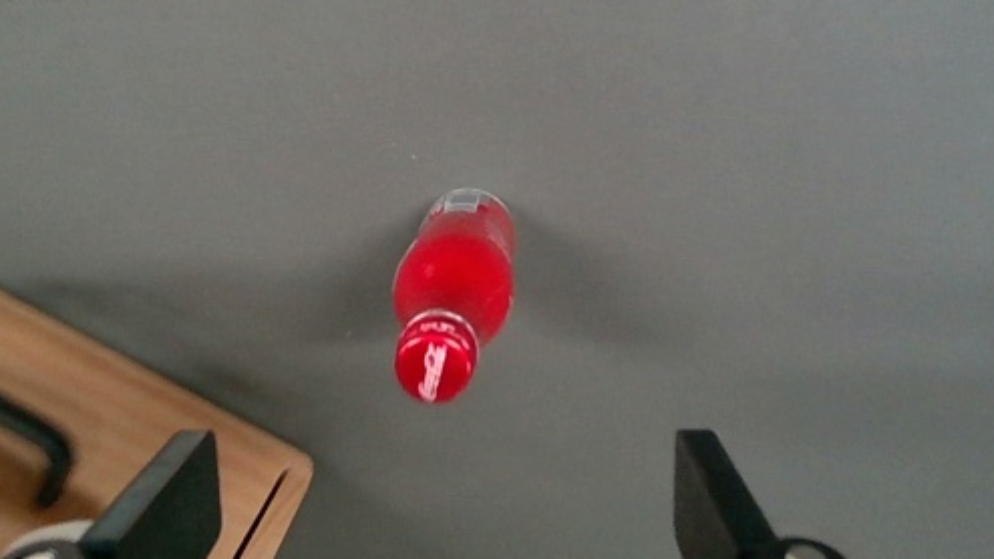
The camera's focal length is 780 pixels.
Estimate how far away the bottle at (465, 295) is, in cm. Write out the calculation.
Real span ≈ 5.1 cm
Edge pixels: (393, 293), (511, 297)
Apparent span = √((511 − 393)² + (297 − 293)²) = 118 px
Depth = focal length × real span ÷ apparent span = 780 × 5.1 ÷ 118 = 33.7 cm
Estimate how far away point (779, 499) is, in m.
0.468
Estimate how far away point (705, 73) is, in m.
0.423
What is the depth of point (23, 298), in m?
0.445
